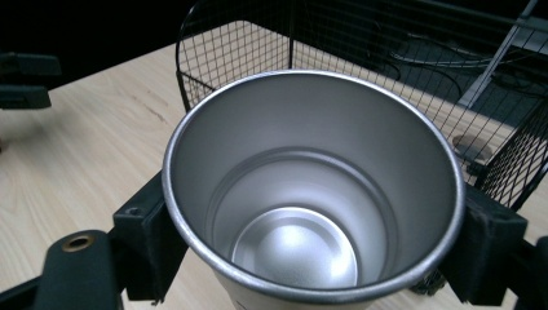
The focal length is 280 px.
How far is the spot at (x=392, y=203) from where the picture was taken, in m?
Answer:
0.093 m.
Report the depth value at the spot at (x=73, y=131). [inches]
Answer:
15.3 in.
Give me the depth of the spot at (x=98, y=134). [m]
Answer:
0.384 m.
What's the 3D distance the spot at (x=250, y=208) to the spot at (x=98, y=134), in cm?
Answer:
35.7 cm.
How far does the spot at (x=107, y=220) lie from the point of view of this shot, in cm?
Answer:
29.3 cm.
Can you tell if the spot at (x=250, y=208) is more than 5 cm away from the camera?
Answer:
Yes.
